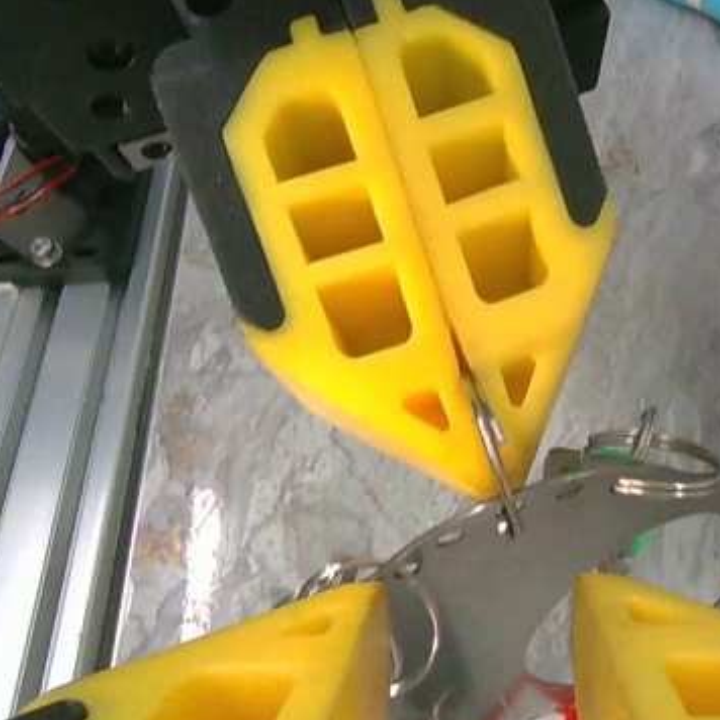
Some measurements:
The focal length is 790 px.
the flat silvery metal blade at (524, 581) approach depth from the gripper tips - 0.8 in.
